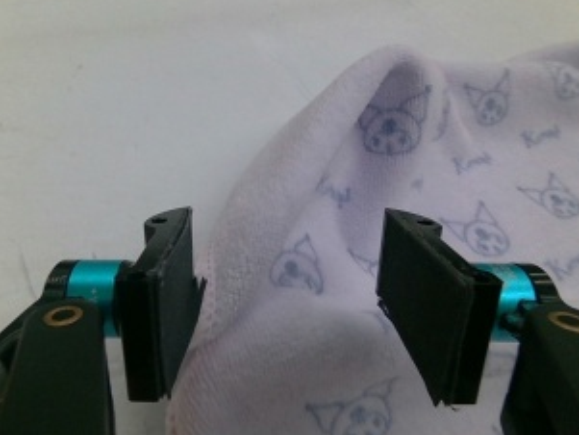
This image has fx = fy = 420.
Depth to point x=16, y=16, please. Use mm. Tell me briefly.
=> Depth: 213 millimetres.
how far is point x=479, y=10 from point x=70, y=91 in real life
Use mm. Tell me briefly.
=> I get 303 millimetres.
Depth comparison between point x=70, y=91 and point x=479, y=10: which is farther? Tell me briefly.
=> Point x=479, y=10, by depth.
